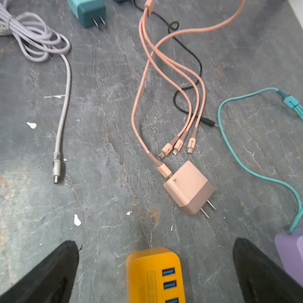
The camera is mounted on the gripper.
**The spot at (17,262) and the spot at (178,44): which one is nearer to the camera?**
spot at (17,262)

**How much deeper does the spot at (202,146) sit in the image than the orange power strip at pixel (154,276) (cm)? Number only.**
9.0

**farther from camera: the spot at (239,181) than the spot at (50,272)? Answer yes or no.**
Yes.

**Estimate the distance from the camera to the spot at (131,273). In cm, please. Number only.**
15.1

**depth from camera for the spot at (80,198)
In cm, please. Number only.**
18.8

**what's the real distance the spot at (202,146) to the orange power strip at pixel (154,276)
In cm, please. Number only.**
15.9

**How distant is the spot at (80,198) from the spot at (17,262) (cm)? Number only.**
7.2

